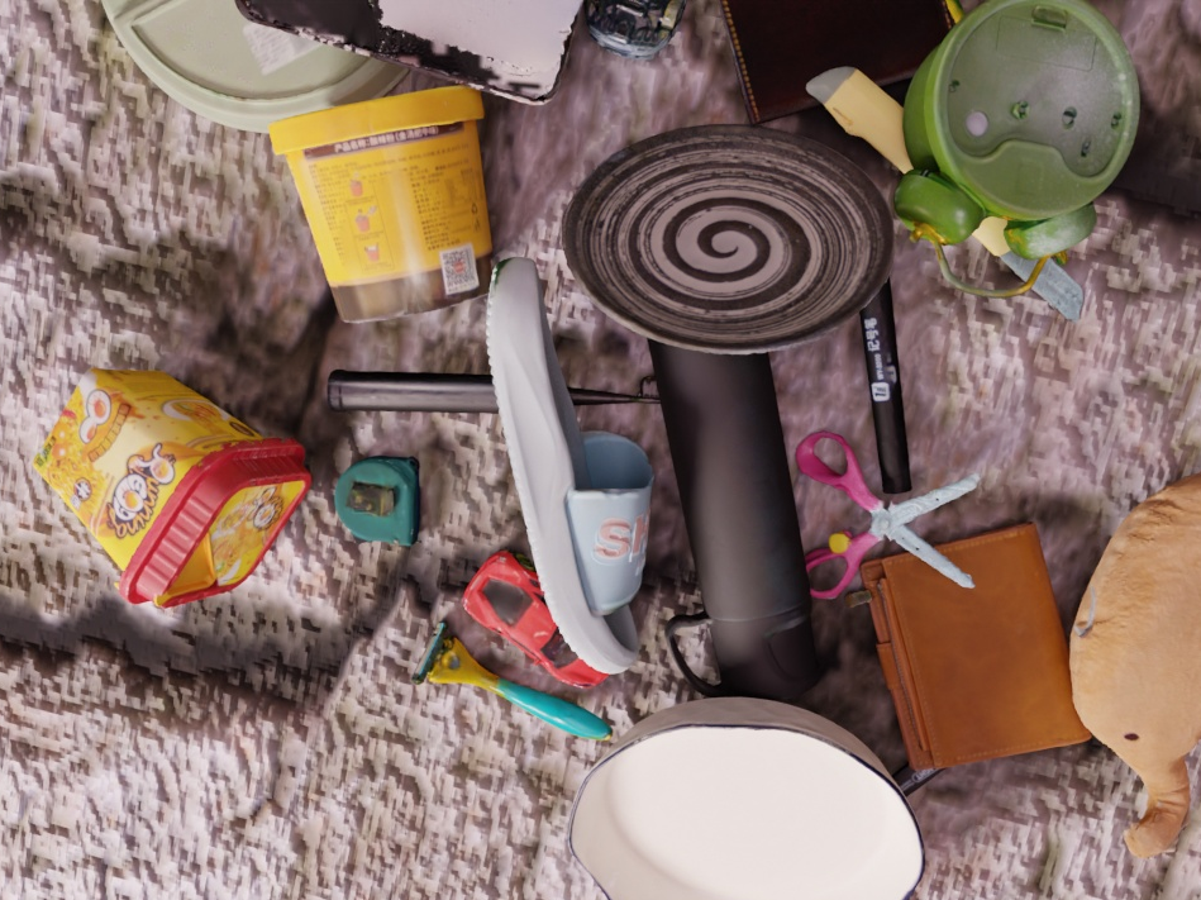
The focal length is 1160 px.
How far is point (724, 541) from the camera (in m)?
0.644
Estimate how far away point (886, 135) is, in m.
0.645
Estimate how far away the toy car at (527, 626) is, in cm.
73.0
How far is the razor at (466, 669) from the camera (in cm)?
74.1
